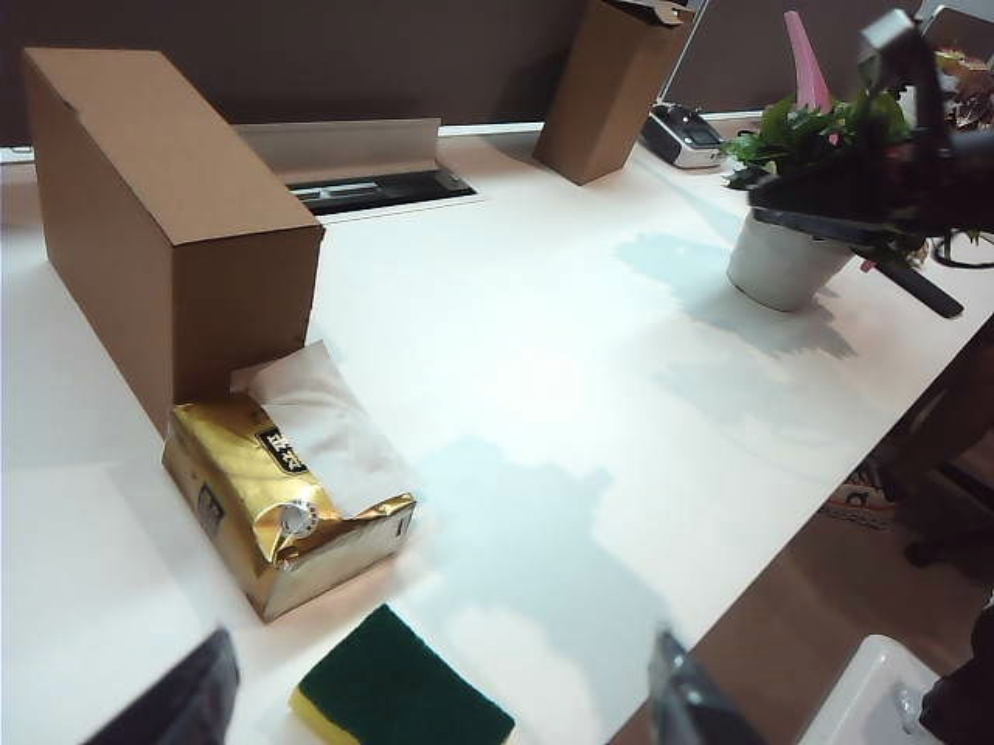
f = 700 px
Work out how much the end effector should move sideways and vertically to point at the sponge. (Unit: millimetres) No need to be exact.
left: 62 and down: 254
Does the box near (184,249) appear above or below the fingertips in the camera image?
Above
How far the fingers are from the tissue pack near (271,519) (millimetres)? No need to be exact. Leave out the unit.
336
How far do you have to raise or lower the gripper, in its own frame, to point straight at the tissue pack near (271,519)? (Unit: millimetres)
down: 188
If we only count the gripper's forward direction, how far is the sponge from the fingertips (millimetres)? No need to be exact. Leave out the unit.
186
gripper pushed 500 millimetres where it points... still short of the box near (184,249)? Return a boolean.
False
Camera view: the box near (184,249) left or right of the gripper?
left
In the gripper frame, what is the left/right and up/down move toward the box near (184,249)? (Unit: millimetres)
left: 168 and down: 45
